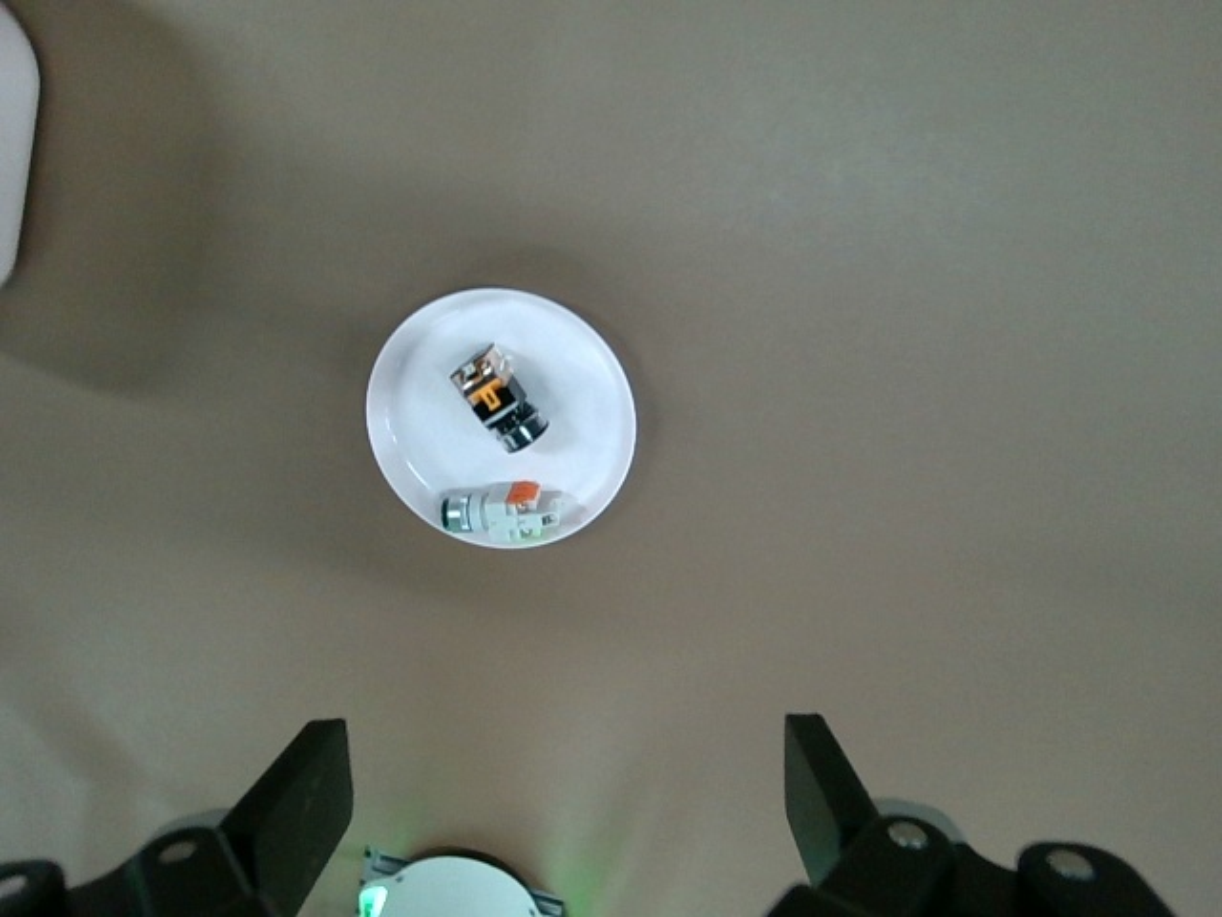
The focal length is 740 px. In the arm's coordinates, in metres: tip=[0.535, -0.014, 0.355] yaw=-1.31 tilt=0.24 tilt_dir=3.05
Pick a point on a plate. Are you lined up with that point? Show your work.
Plate: at (587, 413)
Where the gripper would land: (638, 372)
Gap right in the image ≈ -0.034 m
Gap up in the image ≈ -0.027 m
Image right, in the arm's axes = (cos(yaw), sin(yaw)) = (cos(-1.31), sin(-1.31)) = (0.258, -0.966)
Image up, in the arm's axes = (-sin(yaw), cos(yaw)) = (0.966, 0.258)
Move = gap right * image right + gap up * image up = -0.034 * (0.258, -0.966) + (-0.027) * (0.966, 0.258) = (-0.035, 0.026) m
New position = tip + move = (0.535, -0.014) + (-0.035, 0.026) = (0.500, 0.012) m
Length of the move = sqrt((-0.035)^2 + 0.026^2) = 0.044 m
Lined up (within 0.02 m)? 0.044 >= 0.02, so no
